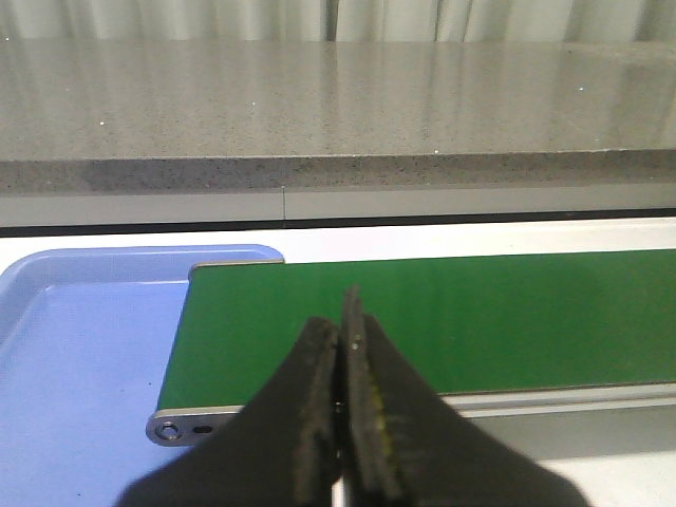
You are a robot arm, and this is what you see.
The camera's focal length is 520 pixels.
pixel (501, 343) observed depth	14.2 inches
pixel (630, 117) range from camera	25.9 inches
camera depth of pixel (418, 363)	13.6 inches
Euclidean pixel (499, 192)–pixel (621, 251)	7.2 inches
